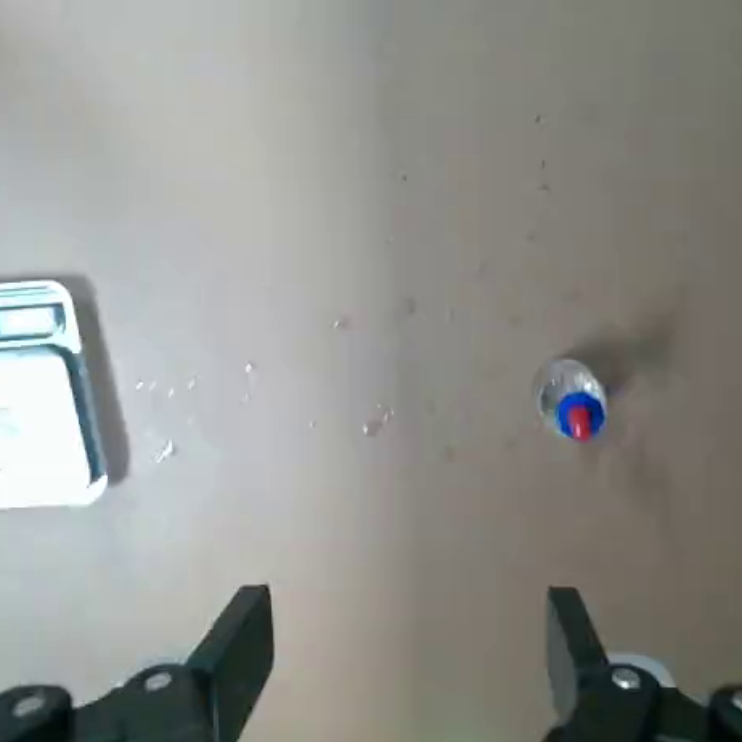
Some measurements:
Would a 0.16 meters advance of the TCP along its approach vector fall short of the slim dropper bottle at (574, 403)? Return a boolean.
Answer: True
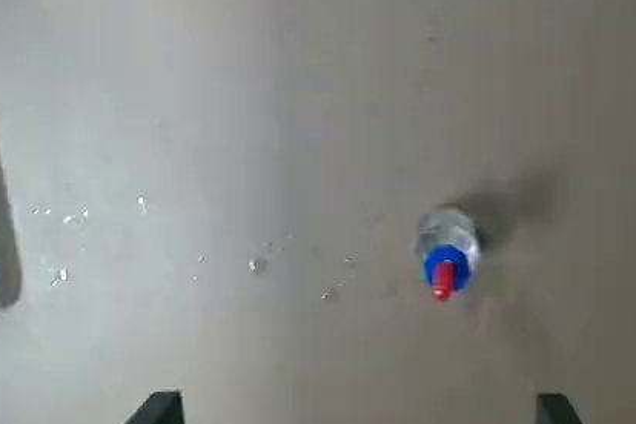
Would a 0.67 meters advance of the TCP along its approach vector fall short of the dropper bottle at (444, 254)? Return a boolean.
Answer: False
